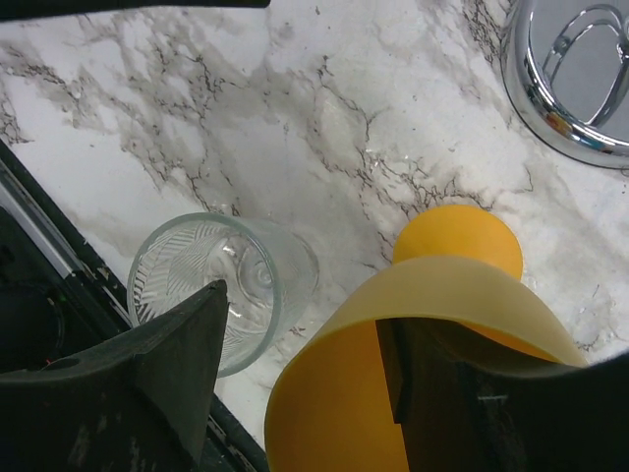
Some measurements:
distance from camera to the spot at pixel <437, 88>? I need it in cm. The distance between the lens and the spot at pixel <437, 88> is 24.7 cm.
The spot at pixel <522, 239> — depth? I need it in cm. From the lens, the spot at pixel <522, 239> is about 23.9 cm away.
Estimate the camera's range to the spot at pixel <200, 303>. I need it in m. The range from the camera to the spot at pixel <200, 303> is 0.119 m.
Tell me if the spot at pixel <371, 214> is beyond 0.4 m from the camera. no
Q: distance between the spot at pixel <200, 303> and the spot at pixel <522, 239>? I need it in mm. The actual distance between the spot at pixel <200, 303> and the spot at pixel <522, 239> is close to 204 mm.
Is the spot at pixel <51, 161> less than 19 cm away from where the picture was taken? no
